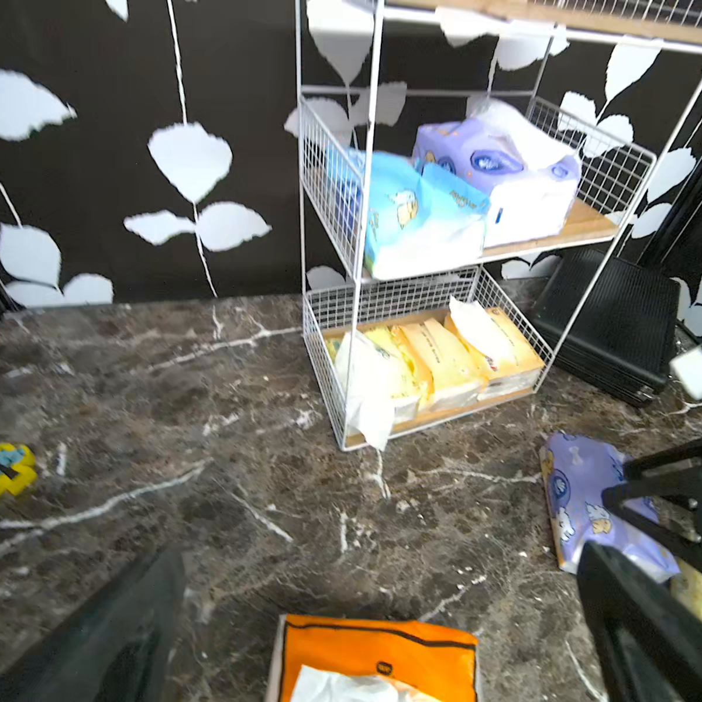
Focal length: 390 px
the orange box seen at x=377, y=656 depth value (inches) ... 11.0
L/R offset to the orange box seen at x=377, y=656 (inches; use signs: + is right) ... -0.3
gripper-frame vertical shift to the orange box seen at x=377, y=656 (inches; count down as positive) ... 8.8
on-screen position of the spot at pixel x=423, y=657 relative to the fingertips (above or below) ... below
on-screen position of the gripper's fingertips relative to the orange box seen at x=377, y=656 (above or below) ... above
